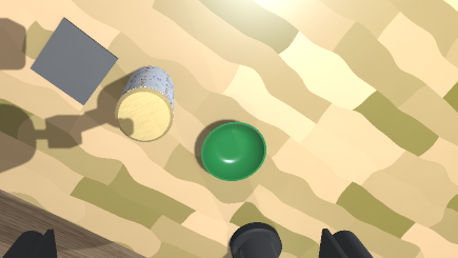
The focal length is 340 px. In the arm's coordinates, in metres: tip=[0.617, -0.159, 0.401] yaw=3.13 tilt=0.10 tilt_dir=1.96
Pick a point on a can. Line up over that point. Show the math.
Can: at (146, 105)
Going straight down, the gripper lands at: (178, 51)
Gap right in the image ≈ -0.036 m
Gap up in the image ≈ -0.039 m
Image right, in the arm's axes = (cos(yaw), sin(yaw)) = (cos(3.13), sin(3.13)) = (-1.000, 0.012)
Image up, in the arm's axes = (-sin(yaw), cos(yaw)) = (-0.012, -1.000)
Move = gap right × image right + gap up × image up = -0.036 × (-1.000, 0.012) + (-0.039) × (-0.012, -1.000) = (0.036, 0.039) m
Target = tip + move = (0.617, -0.159) + (0.036, 0.039) = (0.653, -0.120) m
Distance to move = √(0.036² + 0.039²) = 0.053 m
Lined up to begin with (within 0.02 m)? 0.053 ≥ 0.02, so no
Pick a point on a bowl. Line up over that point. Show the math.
Bowl: at (233, 151)
Going straight down, the gripper lands at: (178, 51)
Gap right in the image ≈ 0.086 m
Gap up in the image ≈ -0.153 m
Image right, in the arm's axes = (cos(yaw), sin(yaw)) = (cos(3.13), sin(3.13)) = (-1.000, 0.012)
Image up, in the arm's axes = (-sin(yaw), cos(yaw)) = (-0.012, -1.000)
Move = gap right × image right + gap up × image up = 0.086 × (-1.000, 0.012) + (-0.153) × (-0.012, -1.000) = (-0.084, 0.154) m
Target = tip + move = (0.617, -0.159) + (-0.084, 0.154) = (0.533, -0.005) m
Distance to move = √((-0.084)² + 0.154²) = 0.175 m
Lined up to begin with (within 0.02 m)? 0.175 ≥ 0.02, so no
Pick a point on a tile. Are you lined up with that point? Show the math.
Tile: at (74, 61)
Going straight down, the gripper lands at: (178, 51)
Gap right in the image ≈ -0.143 m
Gap up in the image ≈ -0.013 m
Image right, in the arm's axes = (cos(yaw), sin(yaw)) = (cos(3.13), sin(3.13)) = (-1.000, 0.012)
Image up, in the arm's axes = (-sin(yaw), cos(yaw)) = (-0.012, -1.000)
Move = gap right × image right + gap up × image up = -0.143 × (-1.000, 0.012) + (-0.013) × (-0.012, -1.000) = (0.143, 0.011) m
Target = tip + move = (0.617, -0.159) + (0.143, 0.011) = (0.760, -0.148) m
Distance to move = √(0.143² + 0.011²) = 0.143 m
Lined up (within 0.02 m)? 0.143 ≥ 0.02, so no
